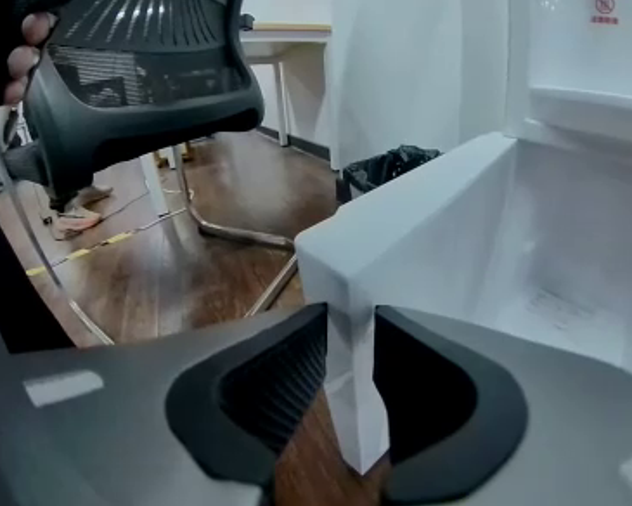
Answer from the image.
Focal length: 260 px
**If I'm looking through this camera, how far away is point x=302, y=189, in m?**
1.169 m

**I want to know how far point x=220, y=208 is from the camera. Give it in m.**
1.077 m

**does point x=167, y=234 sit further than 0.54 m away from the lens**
yes

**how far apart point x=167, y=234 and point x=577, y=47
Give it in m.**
1.107 m

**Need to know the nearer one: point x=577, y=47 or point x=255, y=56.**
point x=577, y=47

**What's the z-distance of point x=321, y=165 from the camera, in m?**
1.477 m

